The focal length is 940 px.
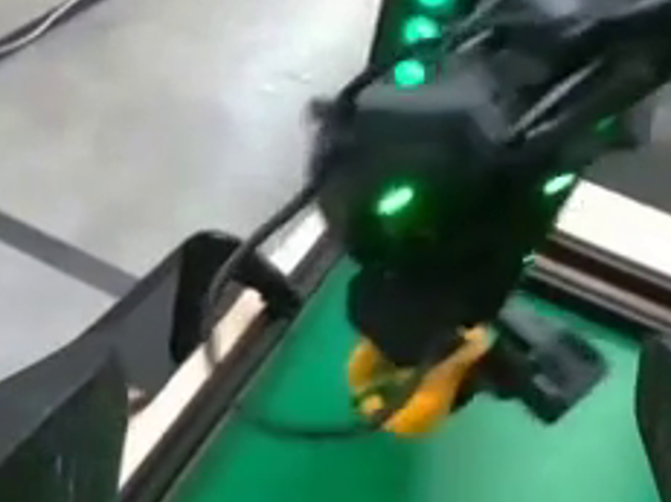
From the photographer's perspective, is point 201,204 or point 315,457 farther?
point 201,204

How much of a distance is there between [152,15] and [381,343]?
247.2 centimetres

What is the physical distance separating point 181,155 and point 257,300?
5.410 ft

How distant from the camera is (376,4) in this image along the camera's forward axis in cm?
305.3

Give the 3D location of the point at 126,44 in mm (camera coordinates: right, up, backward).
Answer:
(-586, 578, -2600)

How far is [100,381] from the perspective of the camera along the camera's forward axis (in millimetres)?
94

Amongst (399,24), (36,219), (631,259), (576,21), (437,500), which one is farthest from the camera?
(399,24)

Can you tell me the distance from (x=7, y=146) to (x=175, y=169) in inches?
15.53

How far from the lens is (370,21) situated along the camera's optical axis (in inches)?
116.63

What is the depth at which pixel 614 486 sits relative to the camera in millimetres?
624

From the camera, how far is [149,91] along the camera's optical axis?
96.61 inches

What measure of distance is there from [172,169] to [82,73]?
46.7cm

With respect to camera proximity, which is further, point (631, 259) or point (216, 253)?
point (631, 259)

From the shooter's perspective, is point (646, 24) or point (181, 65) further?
point (181, 65)

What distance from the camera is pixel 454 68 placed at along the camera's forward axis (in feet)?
1.389

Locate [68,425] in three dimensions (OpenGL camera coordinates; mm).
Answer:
(-24, -16, -85)

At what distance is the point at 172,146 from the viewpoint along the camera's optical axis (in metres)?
2.282

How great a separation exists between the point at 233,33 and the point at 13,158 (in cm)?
87.5

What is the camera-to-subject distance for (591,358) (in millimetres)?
507

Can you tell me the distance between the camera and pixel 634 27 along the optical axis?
0.387 m

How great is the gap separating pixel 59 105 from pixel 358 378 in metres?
1.904

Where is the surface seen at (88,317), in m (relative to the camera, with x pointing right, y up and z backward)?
(-0.480, -0.129, -1.819)

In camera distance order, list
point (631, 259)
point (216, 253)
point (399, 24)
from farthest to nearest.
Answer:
point (399, 24), point (631, 259), point (216, 253)
